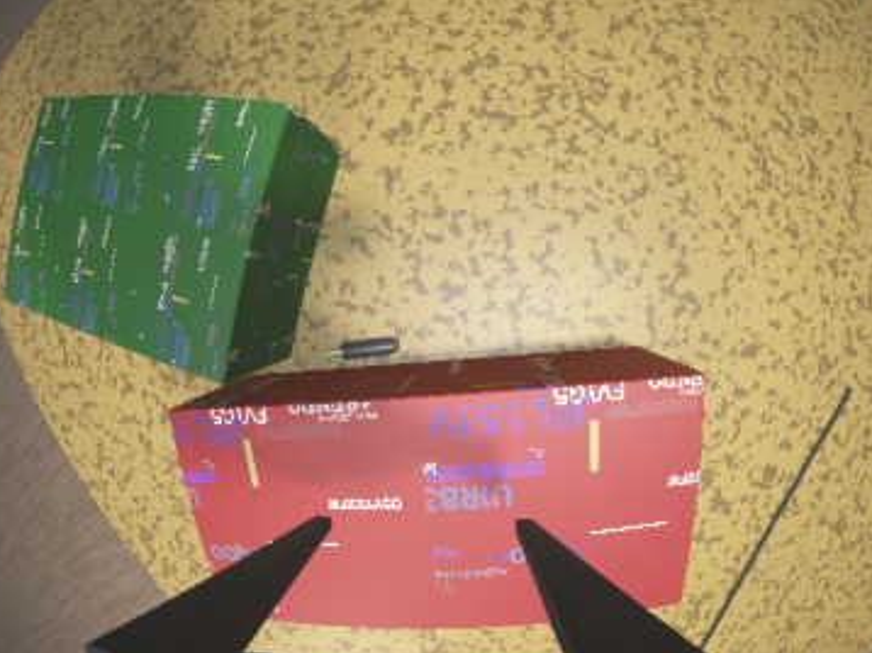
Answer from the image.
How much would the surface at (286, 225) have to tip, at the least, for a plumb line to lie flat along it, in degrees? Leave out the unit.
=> 0
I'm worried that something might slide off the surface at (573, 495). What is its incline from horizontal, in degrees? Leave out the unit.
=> 0
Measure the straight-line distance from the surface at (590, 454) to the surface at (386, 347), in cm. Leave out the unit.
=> 13.5
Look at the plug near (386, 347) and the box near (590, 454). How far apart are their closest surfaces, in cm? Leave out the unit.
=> 0.5
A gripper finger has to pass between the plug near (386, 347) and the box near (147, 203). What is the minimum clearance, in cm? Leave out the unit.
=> 2.4
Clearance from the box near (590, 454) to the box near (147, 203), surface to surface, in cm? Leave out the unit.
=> 0.9
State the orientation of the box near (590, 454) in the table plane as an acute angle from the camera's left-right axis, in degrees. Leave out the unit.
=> 5
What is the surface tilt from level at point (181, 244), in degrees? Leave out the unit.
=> 0
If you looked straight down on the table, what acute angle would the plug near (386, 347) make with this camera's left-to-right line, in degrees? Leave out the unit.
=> 7
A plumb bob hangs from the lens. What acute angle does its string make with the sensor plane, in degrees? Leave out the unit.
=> 83
